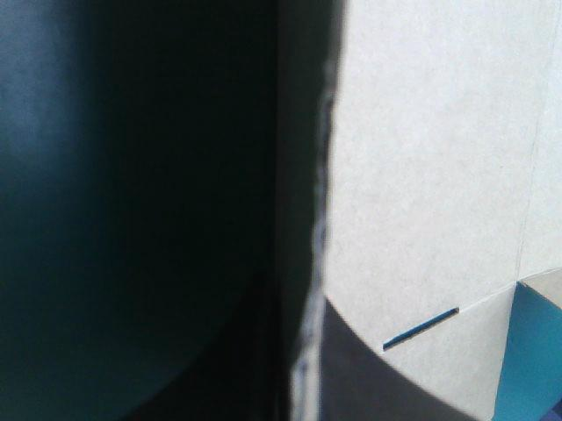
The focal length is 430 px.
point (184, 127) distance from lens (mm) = 125
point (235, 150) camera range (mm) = 136
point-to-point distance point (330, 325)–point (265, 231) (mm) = 67
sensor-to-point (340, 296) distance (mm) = 186
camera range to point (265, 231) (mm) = 150
